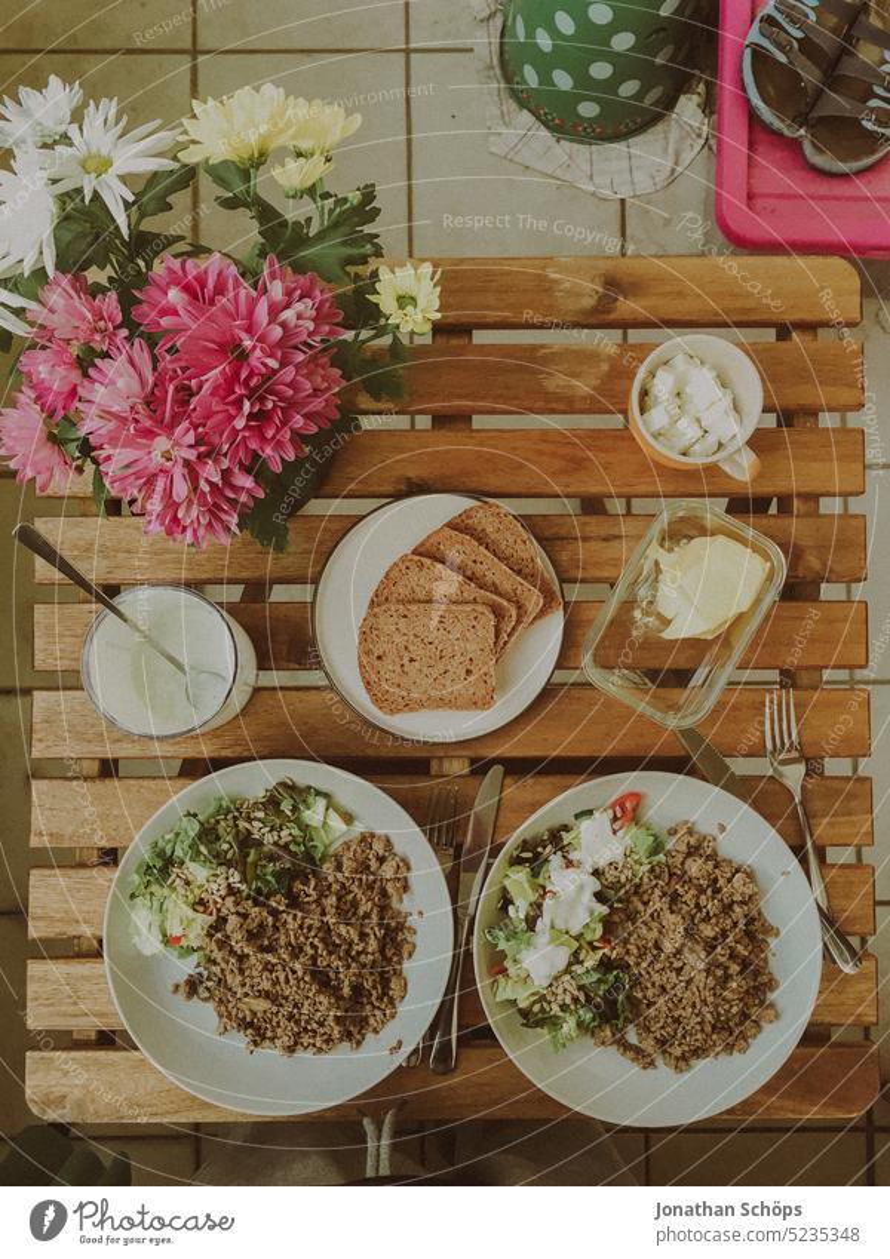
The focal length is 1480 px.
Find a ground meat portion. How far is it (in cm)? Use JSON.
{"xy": [694, 957], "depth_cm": 101.1}
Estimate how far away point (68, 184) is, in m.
0.869
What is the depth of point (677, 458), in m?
1.021
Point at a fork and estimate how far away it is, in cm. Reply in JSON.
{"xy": [794, 783], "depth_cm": 104.1}
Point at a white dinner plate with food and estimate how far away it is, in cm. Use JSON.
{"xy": [275, 937], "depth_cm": 100.9}
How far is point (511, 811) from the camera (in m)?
1.042
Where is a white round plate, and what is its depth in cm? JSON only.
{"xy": [198, 1019], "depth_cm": 102.3}
